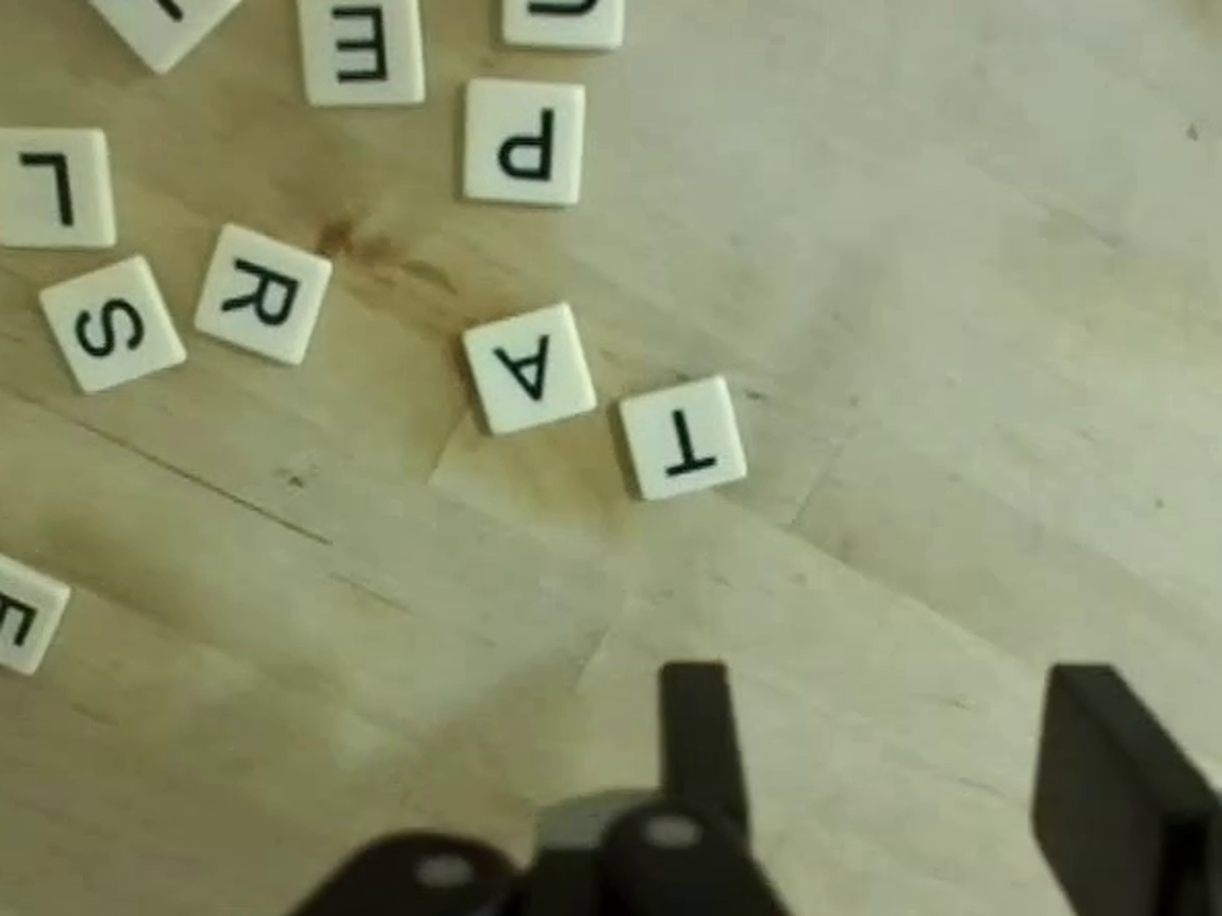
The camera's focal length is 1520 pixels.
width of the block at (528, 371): 19 mm
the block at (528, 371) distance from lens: 256 mm
